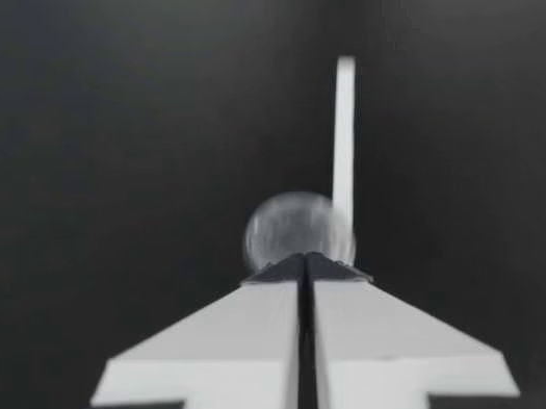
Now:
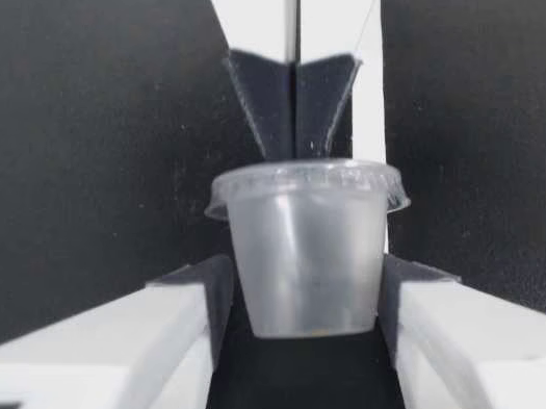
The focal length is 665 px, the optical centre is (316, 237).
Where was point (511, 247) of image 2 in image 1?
[417, 262]
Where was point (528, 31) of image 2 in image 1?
[436, 145]
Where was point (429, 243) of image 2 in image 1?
[373, 258]
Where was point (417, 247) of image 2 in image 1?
[366, 260]
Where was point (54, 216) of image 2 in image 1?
[164, 239]
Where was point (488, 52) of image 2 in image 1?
[412, 156]
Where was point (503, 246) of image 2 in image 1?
[413, 261]
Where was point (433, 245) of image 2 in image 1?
[375, 260]
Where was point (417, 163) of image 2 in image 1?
[368, 216]
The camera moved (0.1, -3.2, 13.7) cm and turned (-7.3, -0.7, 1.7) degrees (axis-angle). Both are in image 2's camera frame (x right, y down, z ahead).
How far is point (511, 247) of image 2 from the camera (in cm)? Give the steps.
In image 1: (417, 262)
Lens distortion: small
Without the rotation = (417, 262) rotated by (7.3, 0.7, -1.7) degrees = (425, 174)
Disparity in x = 425 - 511 = -86 px
Pixels from centre = 425 - 316 = 109 px
Depth = (focal length * move right - pixels from centre * move ahead) / disparity = (665 * 0.1 - 109 * 13.7) / (-86) = (66.5 - 1493.3) / (-86) = -1426.8 / (-86) = 16.6 cm
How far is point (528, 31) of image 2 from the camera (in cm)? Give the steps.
In image 1: (436, 145)
Lens distortion: small
Without the rotation = (436, 145) rotated by (7.3, 0.7, -1.7) degrees = (444, 53)
Disparity in x = 444 - 528 = -84 px
Pixels from centre = 444 - 316 = 128 px
Depth = (focal length * move right - pixels from centre * move ahead) / disparity = (665 * 0.1 - 128 * 13.7) / (-84) = (66.5 - 1753.6) / (-84) = -1687.1 / (-84) = 20.1 cm
